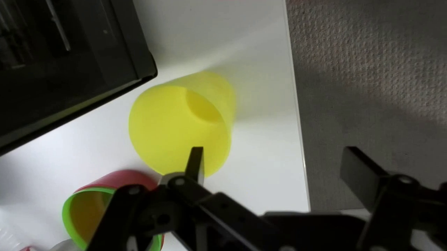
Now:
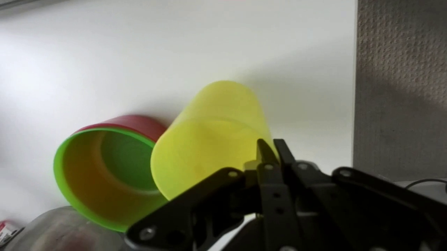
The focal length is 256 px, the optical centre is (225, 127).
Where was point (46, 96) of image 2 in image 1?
[61, 154]
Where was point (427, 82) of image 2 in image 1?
[439, 107]
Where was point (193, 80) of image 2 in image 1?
hidden
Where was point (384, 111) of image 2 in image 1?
[395, 136]
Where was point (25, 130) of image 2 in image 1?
[45, 178]
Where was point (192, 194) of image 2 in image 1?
on the gripper
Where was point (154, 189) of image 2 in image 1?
hidden
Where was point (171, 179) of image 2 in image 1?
hidden
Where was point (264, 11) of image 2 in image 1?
hidden
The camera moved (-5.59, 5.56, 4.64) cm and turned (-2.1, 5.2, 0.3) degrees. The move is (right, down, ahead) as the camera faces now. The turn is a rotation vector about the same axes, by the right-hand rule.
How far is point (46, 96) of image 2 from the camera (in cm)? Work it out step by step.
Match in image 1: (61, 154)
Lens distortion: small
With the camera's turn undone = (61, 154) rotated by (2.1, -5.2, -0.3) degrees = (27, 147)
Parallax in y = 147 - 96 = 51 px
Pixels from centre = 147 - 127 = 20 px
Depth = (focal length × move down - pixels from centre × move ahead) / parallax = (256 × 5.56 - 20 × 4.64) / 51 = (1423.36 - 92.8) / 51 = 1330.56 / 51 = 26.1 cm
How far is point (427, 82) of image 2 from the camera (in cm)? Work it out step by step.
Match in image 1: (439, 107)
Lens distortion: small
With the camera's turn undone = (439, 107) rotated by (2.1, -5.2, -0.3) degrees = (403, 98)
Parallax in x = 403 - 427 = -24 px
Pixels from centre = 403 - 225 = 178 px
Depth = (focal length × move right - pixels from centre × move ahead) / parallax = (256 × (-5.59) - 178 × 4.64) / (-24) = (-1431.04 - 825.92) / (-24) = -2256.96 / (-24) = 94.0 cm
